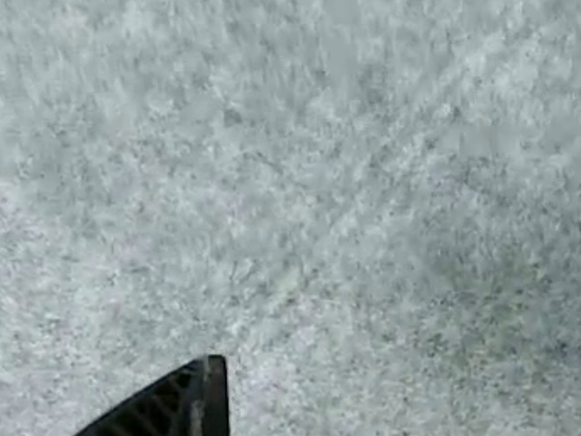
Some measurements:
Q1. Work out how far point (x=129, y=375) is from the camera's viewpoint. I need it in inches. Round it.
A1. Approximately 8 inches.

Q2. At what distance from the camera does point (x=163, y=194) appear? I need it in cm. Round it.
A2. Its depth is about 19 centimeters.

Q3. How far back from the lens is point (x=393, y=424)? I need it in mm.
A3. Around 204 millimeters.

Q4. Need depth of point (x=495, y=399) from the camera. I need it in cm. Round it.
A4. 20 centimeters or so.

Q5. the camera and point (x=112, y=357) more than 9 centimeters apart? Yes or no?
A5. yes

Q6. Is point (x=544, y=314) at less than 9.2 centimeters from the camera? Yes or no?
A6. no

